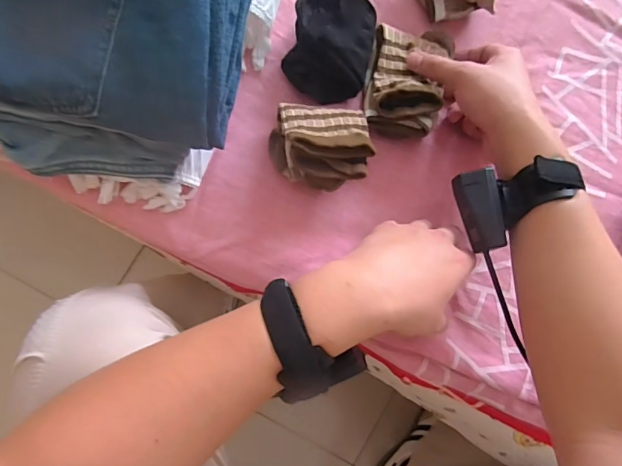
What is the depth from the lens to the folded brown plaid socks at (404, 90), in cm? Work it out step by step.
Edges: (428, 31), (410, 139)
Real size across the view ≈ 10.8 cm
Size in pixels = sqrt((428 - 410)^2 + (139 - 31)^2) = 109 px
Focal length ≈ 430 px
Depth = focal length * real size / size in pixels = 430 * 10.8 / 109 = 42.6 cm
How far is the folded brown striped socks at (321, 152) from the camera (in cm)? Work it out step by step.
Edges: (268, 148), (374, 148)
Real size across the view ≈ 9.9 cm
Size in pixels = 374 - 268 = 106 px
Depth = focal length * real size / size in pixels = 430 * 9.9 / 106 = 40.2 cm
